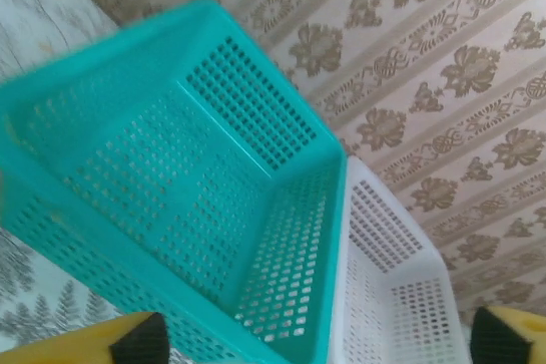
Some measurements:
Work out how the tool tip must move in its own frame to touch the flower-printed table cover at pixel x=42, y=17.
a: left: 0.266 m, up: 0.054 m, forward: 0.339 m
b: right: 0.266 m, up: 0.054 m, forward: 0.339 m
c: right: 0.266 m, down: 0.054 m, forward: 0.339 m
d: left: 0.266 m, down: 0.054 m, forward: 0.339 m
a
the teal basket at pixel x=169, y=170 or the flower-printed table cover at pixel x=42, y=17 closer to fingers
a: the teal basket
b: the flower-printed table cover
a
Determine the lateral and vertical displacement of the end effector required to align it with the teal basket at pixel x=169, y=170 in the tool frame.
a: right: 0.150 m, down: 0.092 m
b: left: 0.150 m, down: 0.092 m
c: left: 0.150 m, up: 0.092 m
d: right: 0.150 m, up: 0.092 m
b
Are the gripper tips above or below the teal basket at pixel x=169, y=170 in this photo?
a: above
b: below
b
